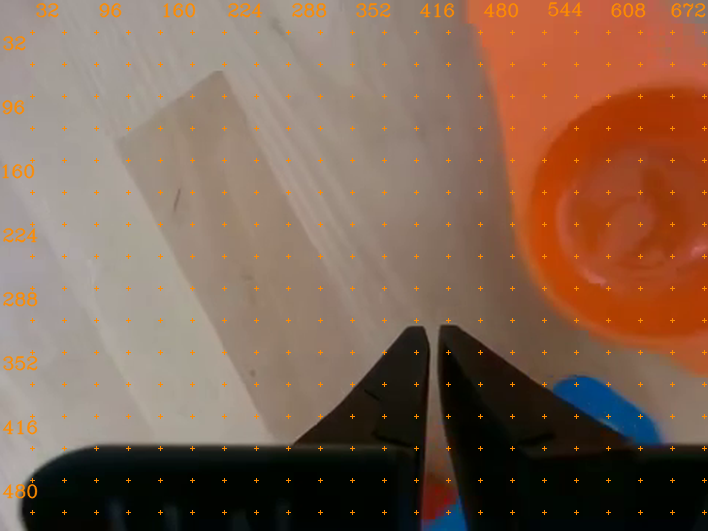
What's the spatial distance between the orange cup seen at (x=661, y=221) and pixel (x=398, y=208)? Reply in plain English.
Best guess: 7.1 centimetres.
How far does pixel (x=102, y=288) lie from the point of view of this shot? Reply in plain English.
It's 18.0 centimetres away.
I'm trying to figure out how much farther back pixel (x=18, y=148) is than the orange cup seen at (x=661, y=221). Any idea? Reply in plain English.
Just about 6.5 centimetres.
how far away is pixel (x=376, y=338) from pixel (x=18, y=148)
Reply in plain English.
14.7 centimetres or so.
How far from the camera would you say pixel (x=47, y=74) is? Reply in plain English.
17.3 centimetres.
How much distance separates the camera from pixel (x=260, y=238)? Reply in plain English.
Estimated at 15.8 centimetres.
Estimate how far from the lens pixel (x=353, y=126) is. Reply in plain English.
I'd estimate 14.4 centimetres.
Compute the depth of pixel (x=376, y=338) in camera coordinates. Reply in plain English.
Maybe 15.1 centimetres.
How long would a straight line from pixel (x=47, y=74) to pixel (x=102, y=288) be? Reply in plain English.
7.6 centimetres or so.
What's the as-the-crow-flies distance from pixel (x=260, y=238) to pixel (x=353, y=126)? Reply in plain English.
Just about 4.7 centimetres.
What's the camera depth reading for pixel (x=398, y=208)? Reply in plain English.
Depth: 14.3 centimetres.
